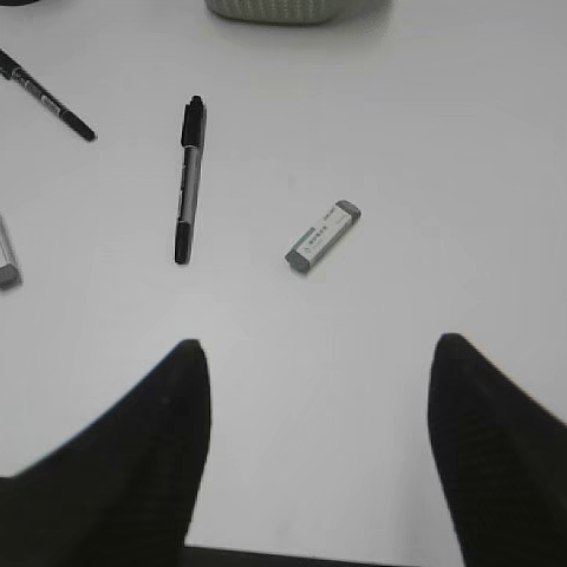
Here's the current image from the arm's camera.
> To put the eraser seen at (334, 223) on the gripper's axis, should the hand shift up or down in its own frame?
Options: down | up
down
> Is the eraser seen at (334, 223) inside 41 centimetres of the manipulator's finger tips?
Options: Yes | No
Yes
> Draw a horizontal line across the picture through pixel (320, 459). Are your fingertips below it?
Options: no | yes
no
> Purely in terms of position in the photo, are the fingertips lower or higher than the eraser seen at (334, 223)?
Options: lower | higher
lower
